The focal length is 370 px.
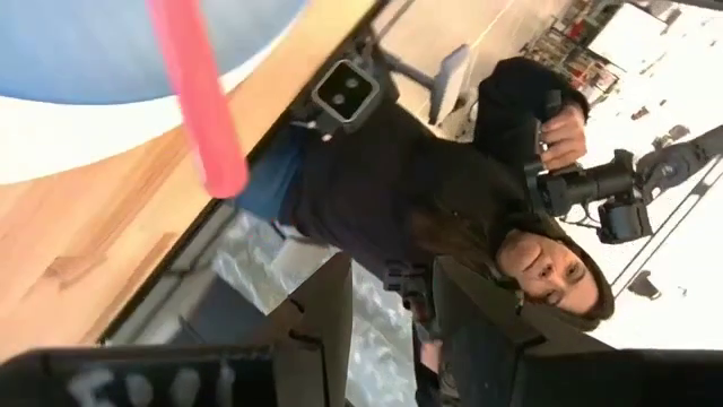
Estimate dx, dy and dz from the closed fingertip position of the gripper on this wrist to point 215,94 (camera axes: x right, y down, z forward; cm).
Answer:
(-6.2, -5.8, 1.6)

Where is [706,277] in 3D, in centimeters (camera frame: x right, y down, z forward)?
(311.4, 64.0, 329.9)

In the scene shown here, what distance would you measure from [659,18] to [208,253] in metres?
5.888

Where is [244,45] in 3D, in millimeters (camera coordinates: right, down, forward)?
(-47, -63, 141)

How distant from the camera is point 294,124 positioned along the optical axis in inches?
13.26

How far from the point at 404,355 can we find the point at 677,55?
16.892ft

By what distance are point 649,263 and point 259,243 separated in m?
3.559

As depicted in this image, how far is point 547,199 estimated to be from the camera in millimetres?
616

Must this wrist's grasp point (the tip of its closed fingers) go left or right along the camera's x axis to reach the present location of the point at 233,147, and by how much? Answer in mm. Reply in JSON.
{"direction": "left", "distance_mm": 59}

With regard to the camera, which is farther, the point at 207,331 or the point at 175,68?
the point at 207,331

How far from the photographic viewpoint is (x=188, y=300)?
2.446 m

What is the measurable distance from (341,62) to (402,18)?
1924 millimetres

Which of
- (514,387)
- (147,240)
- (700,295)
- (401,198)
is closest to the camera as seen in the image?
(514,387)

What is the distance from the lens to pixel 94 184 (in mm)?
210

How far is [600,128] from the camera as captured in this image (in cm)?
484.0

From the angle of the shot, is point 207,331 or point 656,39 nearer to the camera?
point 207,331

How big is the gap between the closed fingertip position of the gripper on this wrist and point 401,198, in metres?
0.595

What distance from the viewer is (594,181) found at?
1.975ft

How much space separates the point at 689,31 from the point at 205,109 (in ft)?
20.433

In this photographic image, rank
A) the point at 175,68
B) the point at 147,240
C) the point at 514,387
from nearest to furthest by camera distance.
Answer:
the point at 514,387, the point at 175,68, the point at 147,240

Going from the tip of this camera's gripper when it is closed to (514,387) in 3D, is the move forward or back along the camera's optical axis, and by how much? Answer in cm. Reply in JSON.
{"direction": "back", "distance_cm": 4.8}

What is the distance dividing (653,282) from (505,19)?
2.838 metres

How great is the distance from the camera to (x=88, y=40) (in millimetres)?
107

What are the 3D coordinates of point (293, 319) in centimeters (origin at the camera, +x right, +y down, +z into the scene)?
(-1.3, 2.0, 6.7)

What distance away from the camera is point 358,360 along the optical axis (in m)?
2.023

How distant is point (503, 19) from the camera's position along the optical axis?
3357mm

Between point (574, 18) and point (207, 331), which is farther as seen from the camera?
point (574, 18)
